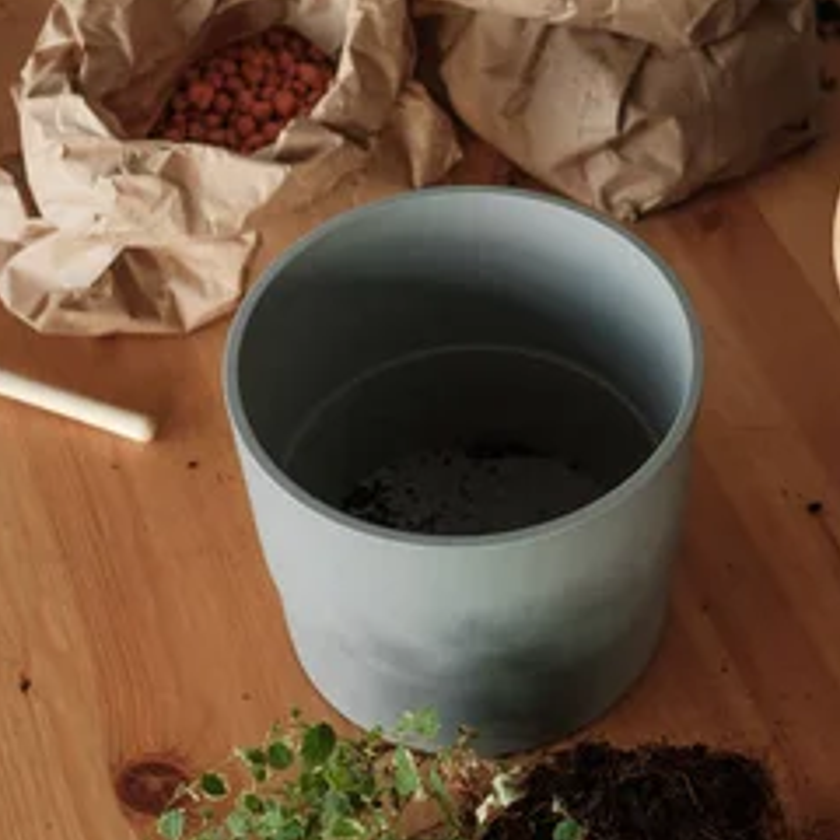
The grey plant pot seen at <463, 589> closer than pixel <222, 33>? yes
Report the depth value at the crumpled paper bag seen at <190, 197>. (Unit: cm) It's roughly 127.9 cm from the lens.
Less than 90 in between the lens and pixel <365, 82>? yes
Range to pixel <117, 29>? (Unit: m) Looks like 1.321 m.
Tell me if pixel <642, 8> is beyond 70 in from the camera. no
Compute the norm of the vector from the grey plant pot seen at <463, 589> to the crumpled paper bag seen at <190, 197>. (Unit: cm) About 28.1 cm.
